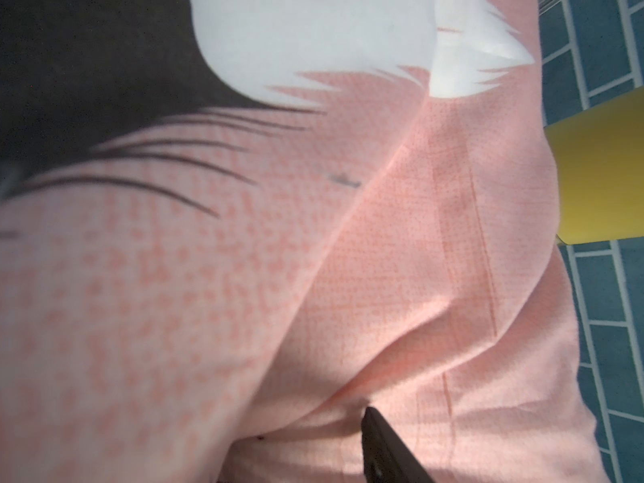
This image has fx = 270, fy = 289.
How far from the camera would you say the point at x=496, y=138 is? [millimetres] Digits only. 121
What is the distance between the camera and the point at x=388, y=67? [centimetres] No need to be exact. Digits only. 8
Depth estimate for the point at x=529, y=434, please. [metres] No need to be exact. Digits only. 0.12
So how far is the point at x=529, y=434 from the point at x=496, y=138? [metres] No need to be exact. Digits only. 0.12
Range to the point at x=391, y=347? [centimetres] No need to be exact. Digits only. 10
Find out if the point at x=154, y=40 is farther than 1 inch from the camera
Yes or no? yes
